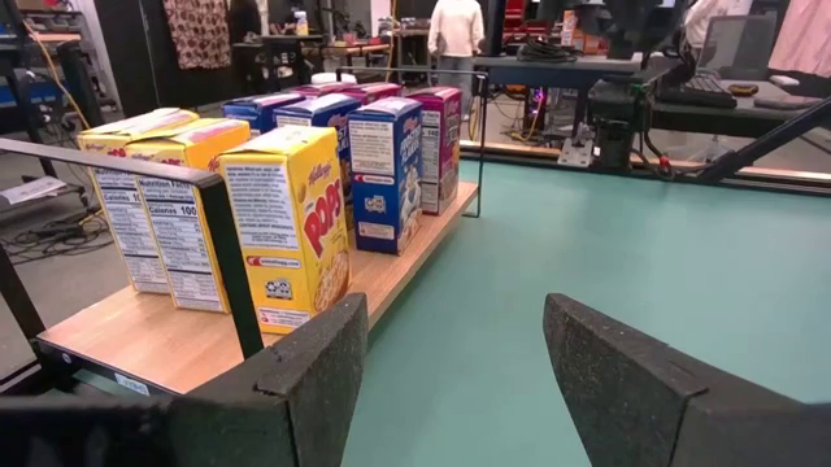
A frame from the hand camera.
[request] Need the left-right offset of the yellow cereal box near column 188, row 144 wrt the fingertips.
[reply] 0.147 m left
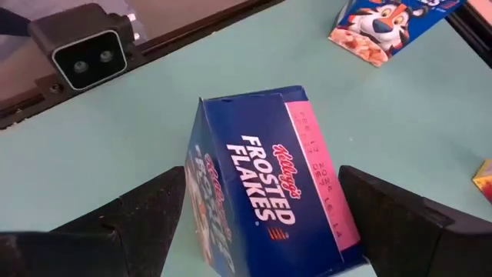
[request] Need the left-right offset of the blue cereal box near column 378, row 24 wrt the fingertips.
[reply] 0.132 m right
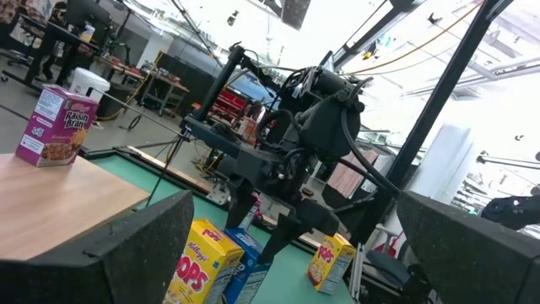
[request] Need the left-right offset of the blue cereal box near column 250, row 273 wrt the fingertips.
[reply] 0.039 m left
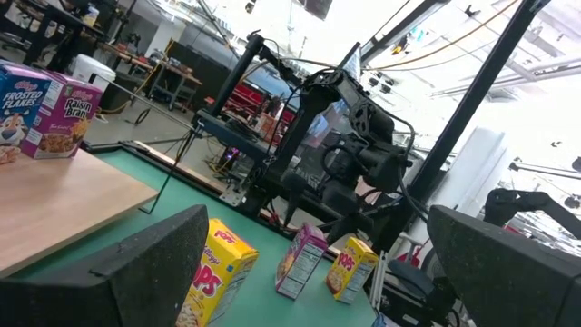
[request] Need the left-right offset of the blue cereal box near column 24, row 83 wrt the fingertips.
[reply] 0.332 m left
